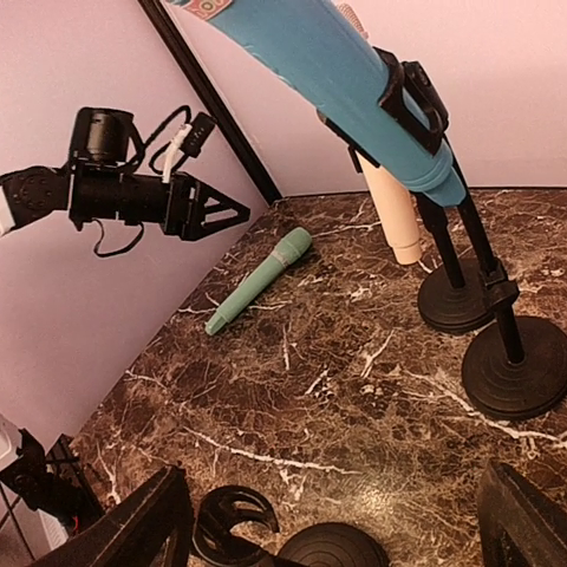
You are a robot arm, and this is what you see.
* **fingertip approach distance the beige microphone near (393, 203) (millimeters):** 270
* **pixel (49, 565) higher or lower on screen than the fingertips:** lower
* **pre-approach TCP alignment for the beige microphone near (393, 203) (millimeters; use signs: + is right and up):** (49, 4)
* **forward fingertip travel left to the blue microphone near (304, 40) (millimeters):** 75
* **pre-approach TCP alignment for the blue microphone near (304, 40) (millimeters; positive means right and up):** (-10, 109)
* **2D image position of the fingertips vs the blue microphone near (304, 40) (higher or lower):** lower
